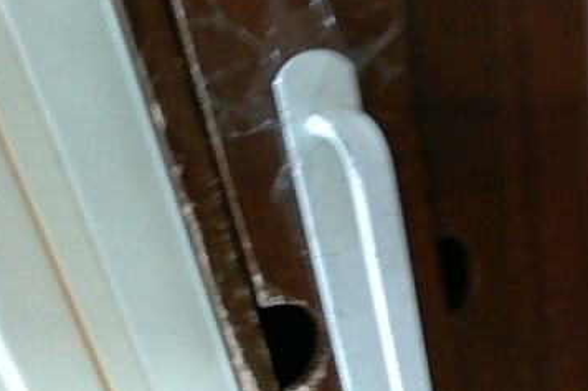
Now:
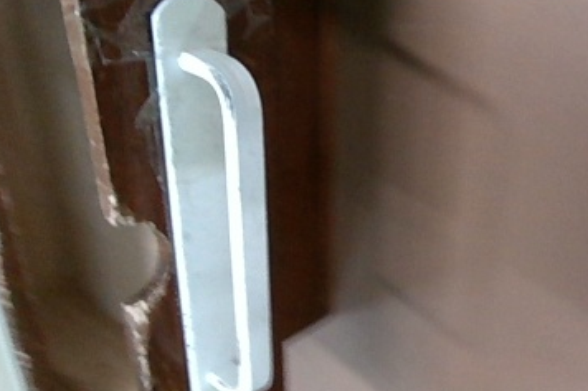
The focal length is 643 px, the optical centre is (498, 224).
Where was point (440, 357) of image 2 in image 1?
out of view
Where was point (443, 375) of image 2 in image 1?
out of view
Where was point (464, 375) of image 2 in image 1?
out of view
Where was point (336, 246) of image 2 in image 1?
out of view
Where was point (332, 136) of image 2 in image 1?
out of view
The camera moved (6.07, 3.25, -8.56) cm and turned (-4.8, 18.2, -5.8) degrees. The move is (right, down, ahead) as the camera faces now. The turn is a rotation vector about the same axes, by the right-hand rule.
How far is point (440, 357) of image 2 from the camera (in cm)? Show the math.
Match in image 1: out of view, so can't triangulate
Estimated depth ≈ 48.6 cm
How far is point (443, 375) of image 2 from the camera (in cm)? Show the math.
Match in image 1: out of view, so can't triangulate
Estimated depth ≈ 49.1 cm
